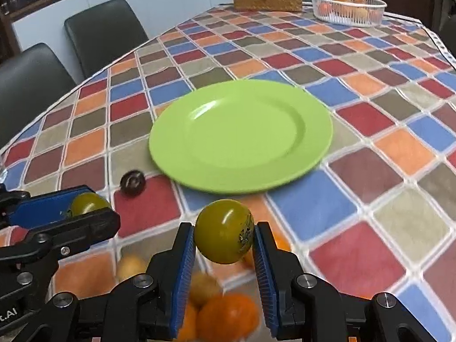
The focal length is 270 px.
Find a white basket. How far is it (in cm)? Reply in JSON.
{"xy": [362, 10], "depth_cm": 65.4}
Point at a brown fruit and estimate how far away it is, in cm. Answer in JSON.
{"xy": [206, 287], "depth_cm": 17.3}
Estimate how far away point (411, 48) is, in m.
0.539
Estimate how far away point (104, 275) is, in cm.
20.9
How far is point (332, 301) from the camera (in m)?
0.067
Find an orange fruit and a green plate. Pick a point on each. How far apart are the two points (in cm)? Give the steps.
Orange fruit: pixel (228, 318), depth: about 14.3 cm
Green plate: pixel (235, 137), depth: about 32.6 cm
Difference across the image: about 12.3 cm
Depth difference = 32.6 - 14.3 = 18.3 cm
Total distance = sqrt(difference across the image^2 + depth difference^2) = sqrt(12.3^2 + 18.3^2) = 22.0 cm
